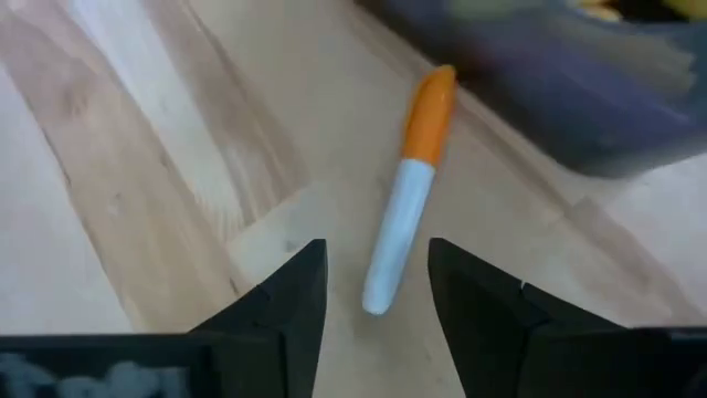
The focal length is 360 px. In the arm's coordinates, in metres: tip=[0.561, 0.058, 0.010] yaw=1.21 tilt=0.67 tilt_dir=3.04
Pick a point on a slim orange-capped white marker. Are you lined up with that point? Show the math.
Slim orange-capped white marker: at (405, 210)
Spot straight below the gripper: (387, 261)
Offset right in the image: about 0.006 m
Offset up in the image: about 0.016 m
Image right, in the arm's axes = (cos(yaw), sin(yaw)) = (cos(1.21), sin(1.21)) = (0.353, 0.936)
Image up, in the arm's axes = (-sin(yaw), cos(yaw)) = (-0.936, 0.353)
Move = offset right * image right + offset up * image up = 0.006 * (0.353, 0.936) + 0.016 * (-0.936, 0.353) = (-0.013, 0.011) m
New position = tip + move = (0.561, 0.058) + (-0.013, 0.011) = (0.548, 0.069) m
Length of the move = sqrt((-0.013)^2 + 0.011^2) = 0.017 m
Lined up (within 0.02 m)? 0.017 < 0.02, so yes
